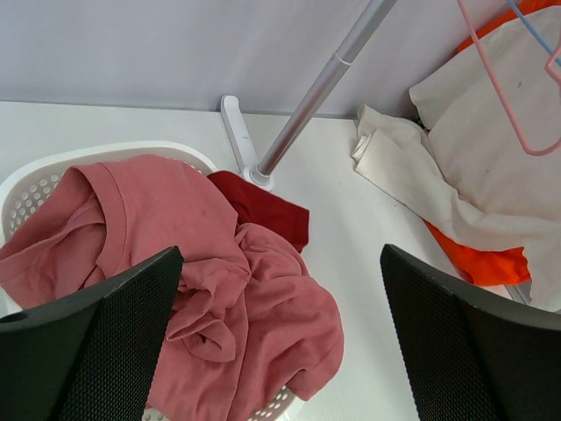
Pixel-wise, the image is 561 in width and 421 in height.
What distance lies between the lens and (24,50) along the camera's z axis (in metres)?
0.44

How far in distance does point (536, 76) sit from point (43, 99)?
80.4cm

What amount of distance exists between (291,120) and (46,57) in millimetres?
344

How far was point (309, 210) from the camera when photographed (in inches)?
22.67

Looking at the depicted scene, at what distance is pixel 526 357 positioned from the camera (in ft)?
0.20

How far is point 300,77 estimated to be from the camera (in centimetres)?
64.7

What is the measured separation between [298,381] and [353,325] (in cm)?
17.9

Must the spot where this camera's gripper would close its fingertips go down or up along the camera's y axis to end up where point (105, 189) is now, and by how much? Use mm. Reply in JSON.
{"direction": "up", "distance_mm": 39}

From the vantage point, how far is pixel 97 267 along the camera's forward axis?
303 mm

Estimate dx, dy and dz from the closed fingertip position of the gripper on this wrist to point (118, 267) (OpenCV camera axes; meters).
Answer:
(-0.144, 0.030, 0.152)

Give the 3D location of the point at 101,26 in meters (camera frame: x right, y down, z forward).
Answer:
(-0.241, -0.247, 0.448)

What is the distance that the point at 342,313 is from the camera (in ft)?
1.63

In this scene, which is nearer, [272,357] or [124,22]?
[272,357]

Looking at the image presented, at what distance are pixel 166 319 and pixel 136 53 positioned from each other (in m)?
0.48

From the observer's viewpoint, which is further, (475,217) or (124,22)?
(475,217)

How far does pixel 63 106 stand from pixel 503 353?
60.8cm

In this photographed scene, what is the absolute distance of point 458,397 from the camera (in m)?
0.09

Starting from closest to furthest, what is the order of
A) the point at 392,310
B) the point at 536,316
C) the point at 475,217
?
the point at 536,316 → the point at 392,310 → the point at 475,217

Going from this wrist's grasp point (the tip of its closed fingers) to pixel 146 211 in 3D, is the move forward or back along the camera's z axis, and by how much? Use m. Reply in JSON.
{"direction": "forward", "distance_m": 0.171}

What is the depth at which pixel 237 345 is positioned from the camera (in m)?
0.35

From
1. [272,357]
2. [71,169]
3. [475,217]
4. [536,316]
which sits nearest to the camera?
[536,316]

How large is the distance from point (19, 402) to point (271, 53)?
0.60m

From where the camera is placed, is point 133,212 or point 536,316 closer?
point 536,316

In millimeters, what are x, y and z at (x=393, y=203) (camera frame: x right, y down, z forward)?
(217, -20, 676)

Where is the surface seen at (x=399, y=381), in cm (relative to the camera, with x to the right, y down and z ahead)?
(16.2, 23.4, 47.4)

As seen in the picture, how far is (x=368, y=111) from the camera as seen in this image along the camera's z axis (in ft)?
2.50

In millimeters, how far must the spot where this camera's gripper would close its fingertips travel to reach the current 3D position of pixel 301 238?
375
